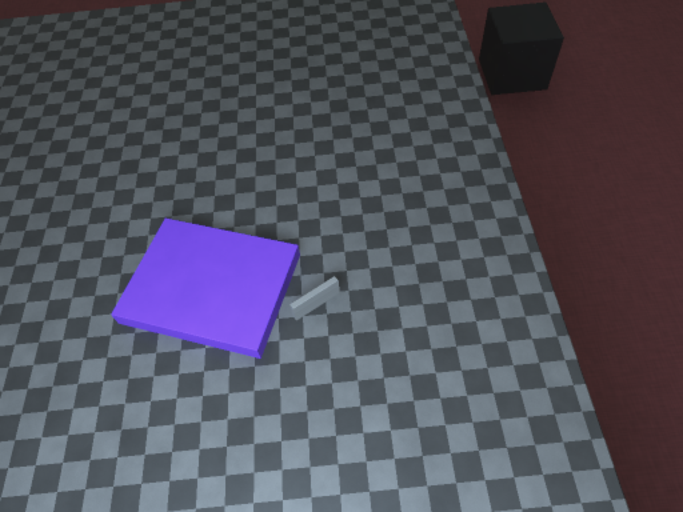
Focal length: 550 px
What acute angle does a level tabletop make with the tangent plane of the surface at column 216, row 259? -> 0°.
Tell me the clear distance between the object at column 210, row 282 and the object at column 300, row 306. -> 21 mm.
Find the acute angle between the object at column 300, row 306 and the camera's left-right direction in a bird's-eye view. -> 35°.
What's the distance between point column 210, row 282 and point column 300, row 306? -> 131 mm.
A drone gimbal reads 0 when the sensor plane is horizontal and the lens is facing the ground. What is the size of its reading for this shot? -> 34°.
